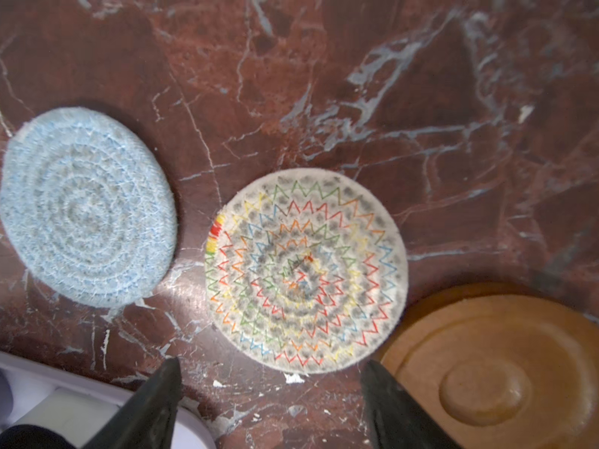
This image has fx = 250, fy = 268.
The distance between the lens and point x=278, y=39 is 11.1 cm.
Taking depth into account, point x=278, y=39 and point x=51, y=305 are 20.3 cm apart.
Measured from the camera, point x=180, y=58 is 11.3 cm away.
Between point x=408, y=342 and point x=287, y=45, the more distant from the lens is point x=408, y=342.
Measured from the camera, point x=397, y=327 is 13.6 cm away.
